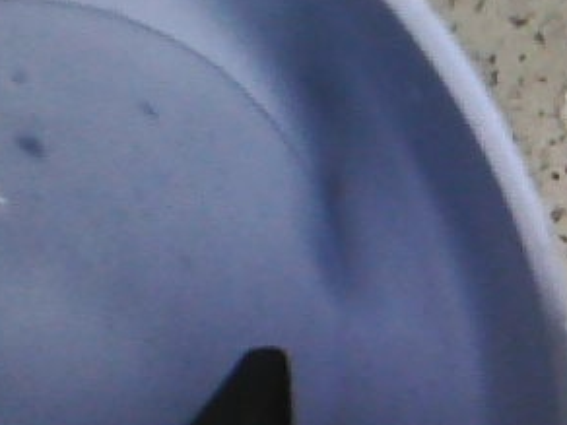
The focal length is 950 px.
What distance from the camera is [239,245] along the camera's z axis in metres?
0.156

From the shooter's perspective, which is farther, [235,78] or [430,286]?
[235,78]

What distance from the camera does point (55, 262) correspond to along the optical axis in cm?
15.9

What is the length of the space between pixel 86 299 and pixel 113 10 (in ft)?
0.152

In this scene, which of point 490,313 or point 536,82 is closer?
point 490,313

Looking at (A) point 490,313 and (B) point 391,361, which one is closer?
(A) point 490,313

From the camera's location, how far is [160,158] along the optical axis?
15.7cm

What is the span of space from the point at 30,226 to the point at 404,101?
6.7cm

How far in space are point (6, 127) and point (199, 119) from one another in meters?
0.031

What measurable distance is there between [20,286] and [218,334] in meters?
0.032

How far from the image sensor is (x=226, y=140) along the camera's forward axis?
0.156 metres

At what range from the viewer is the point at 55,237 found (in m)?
0.159

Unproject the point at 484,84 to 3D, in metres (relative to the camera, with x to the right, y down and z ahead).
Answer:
(0.035, -0.022, 0.161)

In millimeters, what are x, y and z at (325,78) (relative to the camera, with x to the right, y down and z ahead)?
(6, -20, 138)

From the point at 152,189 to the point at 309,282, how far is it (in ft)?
0.097

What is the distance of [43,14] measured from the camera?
0.157 meters

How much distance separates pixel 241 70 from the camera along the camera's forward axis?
0.502 ft

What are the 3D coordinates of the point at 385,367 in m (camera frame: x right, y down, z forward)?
(0.016, 0.024, 0.150)

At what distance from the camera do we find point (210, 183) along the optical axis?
156 mm

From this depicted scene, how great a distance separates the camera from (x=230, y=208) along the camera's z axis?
156mm
